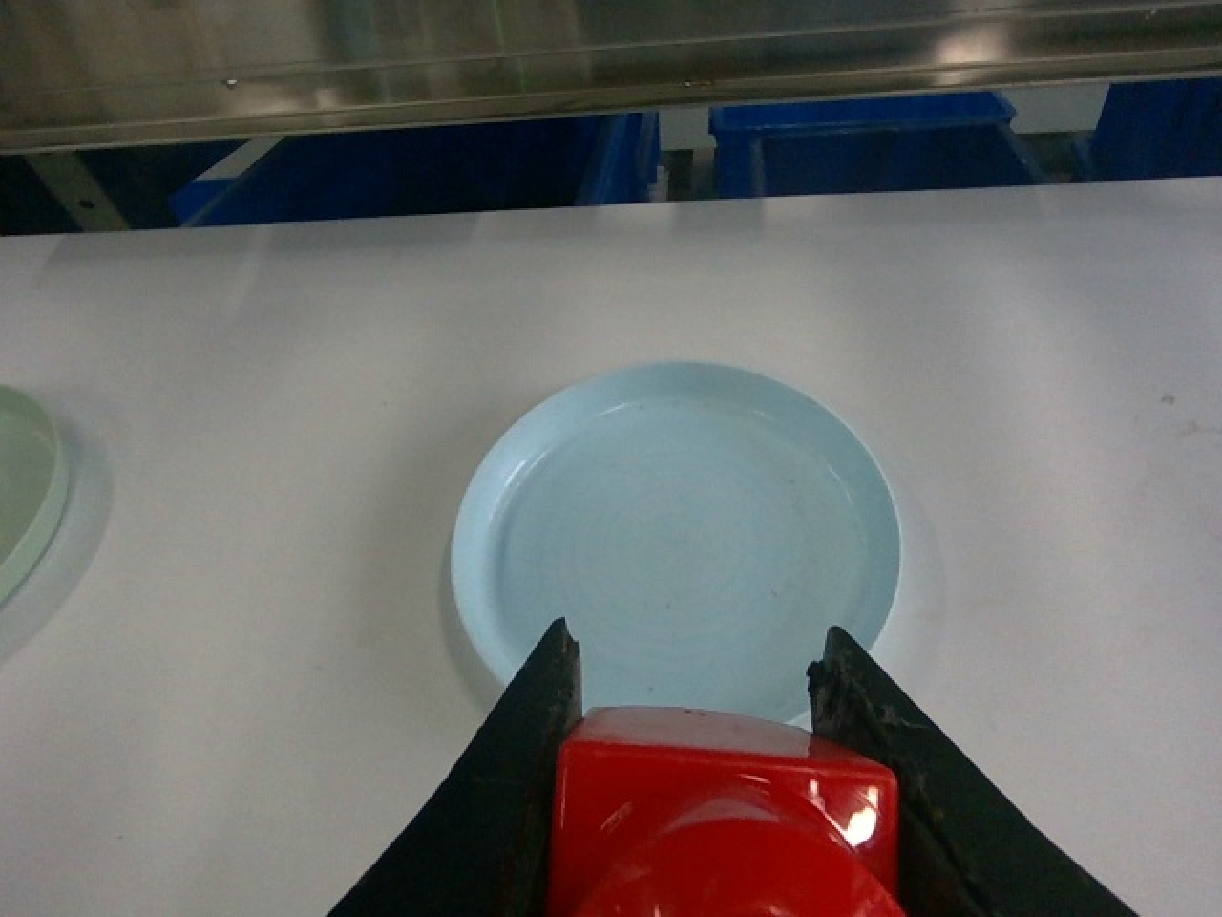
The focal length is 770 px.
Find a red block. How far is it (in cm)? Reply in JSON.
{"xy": [724, 812], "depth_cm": 6.5}
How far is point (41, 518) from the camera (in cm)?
35.0
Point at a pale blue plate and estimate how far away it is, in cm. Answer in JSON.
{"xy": [678, 526], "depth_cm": 32.8}
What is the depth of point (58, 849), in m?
0.28
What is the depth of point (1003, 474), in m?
0.33
